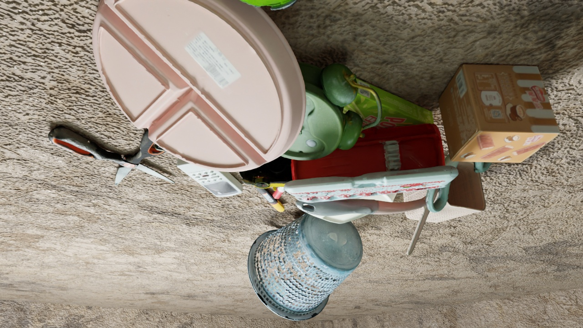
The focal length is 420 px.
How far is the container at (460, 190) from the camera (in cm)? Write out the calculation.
Opposite edges: (403, 201), (481, 180)
Real size across the view ≈ 14.2 cm
Size in pixels = √((481 − 403)² + (201 − 180)²) = 81 px
Distance from the camera = focal length × real size ÷ size in pixels = 420 × 14.2 ÷ 81 = 73.6 cm
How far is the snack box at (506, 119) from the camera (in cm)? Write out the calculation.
Opposite edges: (441, 114), (554, 114)
Real size across the view ≈ 13.6 cm
Size in pixels = 554 − 441 = 113 px
Distance from the camera = focal length × real size ÷ size in pixels = 420 × 13.6 ÷ 113 = 50.5 cm
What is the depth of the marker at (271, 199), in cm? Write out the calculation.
Opposite edges: (257, 187), (283, 211)
Real size across the view ≈ 7.2 cm
Size in pixels = √((283 − 257)² + (211 − 187)²) = 35 px
Distance from the camera = focal length × real size ÷ size in pixels = 420 × 7.2 ÷ 35 = 86.4 cm
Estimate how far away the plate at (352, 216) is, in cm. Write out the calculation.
Opposite edges: (324, 220), (396, 194)
Real size across the view ≈ 13.4 cm
Size in pixels = √((396 − 324)² + (220 − 194)²) = 77 px
Distance from the camera = focal length × real size ÷ size in pixels = 420 × 13.4 ÷ 77 = 73.1 cm
